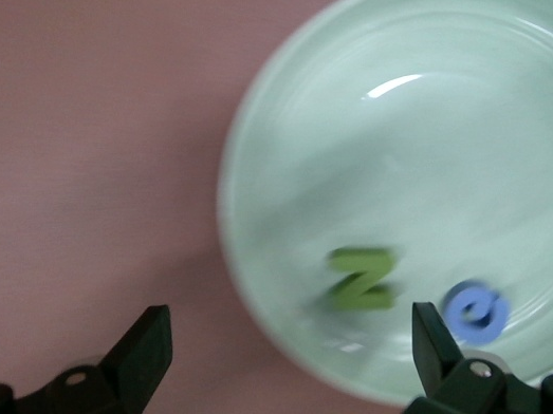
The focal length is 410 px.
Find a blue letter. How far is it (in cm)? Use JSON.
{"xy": [476, 312], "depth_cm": 20.1}
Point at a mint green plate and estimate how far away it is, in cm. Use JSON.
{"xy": [327, 109], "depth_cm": 18.9}
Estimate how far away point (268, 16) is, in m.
0.186
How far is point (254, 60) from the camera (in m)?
0.190
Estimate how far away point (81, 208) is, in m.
0.203
